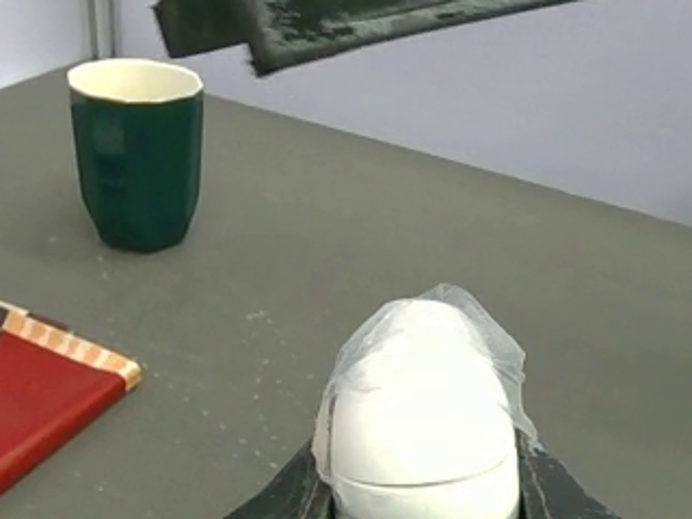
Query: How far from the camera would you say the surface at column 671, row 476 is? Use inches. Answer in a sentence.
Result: The surface at column 671, row 476 sits about 17.5 inches away.
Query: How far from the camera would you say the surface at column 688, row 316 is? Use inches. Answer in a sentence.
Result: The surface at column 688, row 316 sits about 23.4 inches away.
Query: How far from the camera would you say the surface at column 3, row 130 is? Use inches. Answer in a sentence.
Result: The surface at column 3, row 130 sits about 29.9 inches away.
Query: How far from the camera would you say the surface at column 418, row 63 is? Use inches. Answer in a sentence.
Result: The surface at column 418, row 63 sits about 33.2 inches away.
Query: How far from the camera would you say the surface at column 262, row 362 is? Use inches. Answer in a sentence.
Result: The surface at column 262, row 362 sits about 19.9 inches away.
